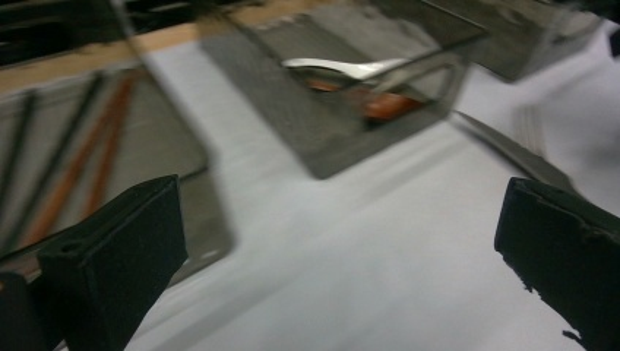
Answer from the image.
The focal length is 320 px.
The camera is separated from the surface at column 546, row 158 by 252 millimeters.
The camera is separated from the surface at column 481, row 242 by 203 millimeters.
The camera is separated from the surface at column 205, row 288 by 182 millimeters.
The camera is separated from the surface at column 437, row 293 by 182 millimeters.
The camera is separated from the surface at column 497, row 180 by 238 millimeters.
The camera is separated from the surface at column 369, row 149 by 241 millimeters.
